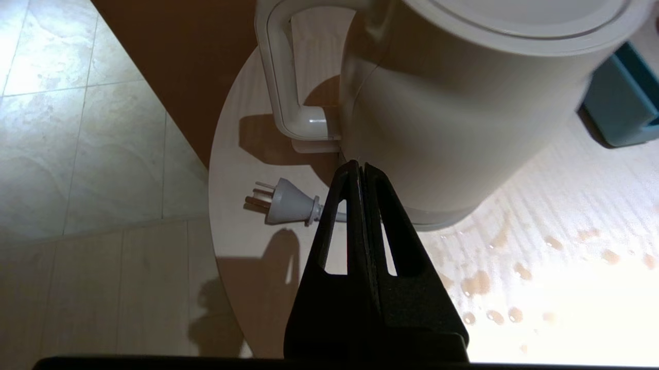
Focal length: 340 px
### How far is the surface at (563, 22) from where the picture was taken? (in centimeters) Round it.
14 cm

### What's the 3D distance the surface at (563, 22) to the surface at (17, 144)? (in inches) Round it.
62 in

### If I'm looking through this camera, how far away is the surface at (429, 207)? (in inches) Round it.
10 in

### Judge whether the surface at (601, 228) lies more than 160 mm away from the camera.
yes

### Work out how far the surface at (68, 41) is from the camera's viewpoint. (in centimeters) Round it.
137 cm

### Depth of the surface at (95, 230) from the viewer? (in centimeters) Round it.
105 cm

